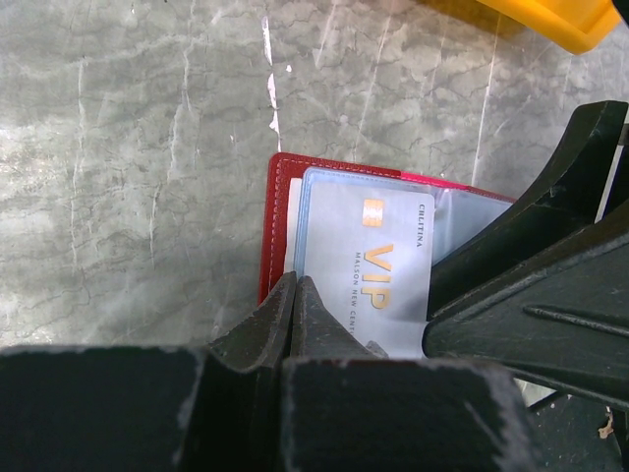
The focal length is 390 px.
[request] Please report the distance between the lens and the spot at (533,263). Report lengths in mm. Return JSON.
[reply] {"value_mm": 123}
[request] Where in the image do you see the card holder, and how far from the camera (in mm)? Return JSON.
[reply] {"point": [277, 197], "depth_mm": 151}
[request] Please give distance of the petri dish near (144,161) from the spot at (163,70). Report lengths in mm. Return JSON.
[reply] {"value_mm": null}
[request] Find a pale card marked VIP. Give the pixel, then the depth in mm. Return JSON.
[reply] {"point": [370, 266], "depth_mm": 157}
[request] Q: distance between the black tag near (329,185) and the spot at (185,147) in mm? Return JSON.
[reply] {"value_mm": null}
